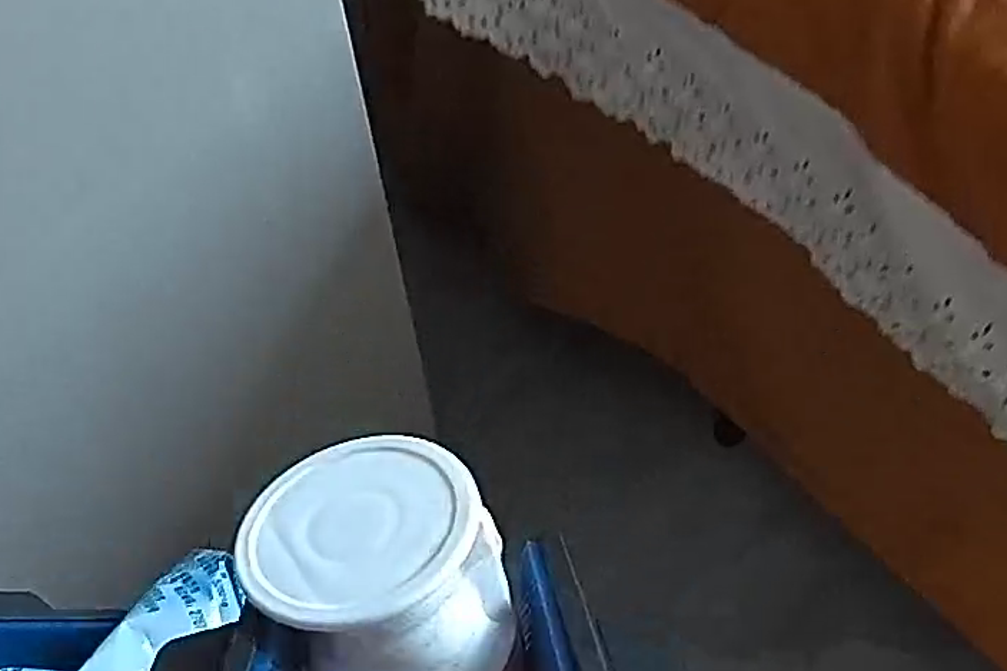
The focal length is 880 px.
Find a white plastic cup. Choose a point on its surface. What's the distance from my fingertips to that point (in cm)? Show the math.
Where the fingertips would meet: pixel (420, 595), depth ≈ 12.9 cm
White plastic cup: pixel (372, 547), depth ≈ 9.8 cm
Forward = object depth - fingertip depth = 9.8 - 12.9 = -3.1 cm
Right of the fingertips ≈ -0.6 cm
Down from the fingertips ≈ -1.5 cm
Distance = √(forward² + right² + down²) = √((-3.1)² + (-0.6)² + (-1.5)²) = 3.5 cm
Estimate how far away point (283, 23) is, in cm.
34.1
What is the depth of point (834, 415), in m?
0.490
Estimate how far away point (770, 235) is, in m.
0.435
